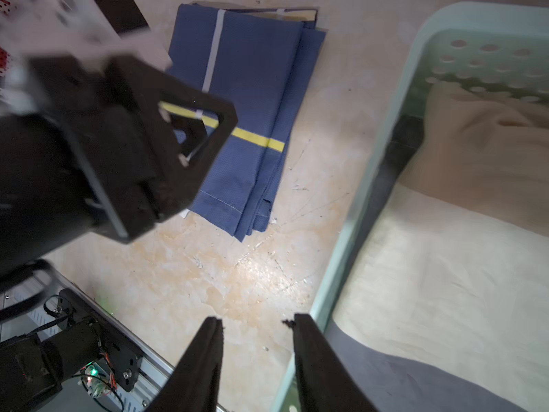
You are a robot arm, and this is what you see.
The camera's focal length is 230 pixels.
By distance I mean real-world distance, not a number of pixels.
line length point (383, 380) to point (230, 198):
0.204 meters
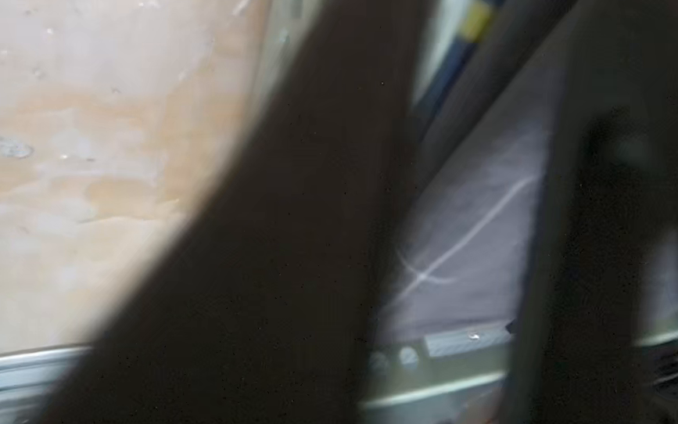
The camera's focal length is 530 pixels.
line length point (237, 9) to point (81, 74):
0.058 meters
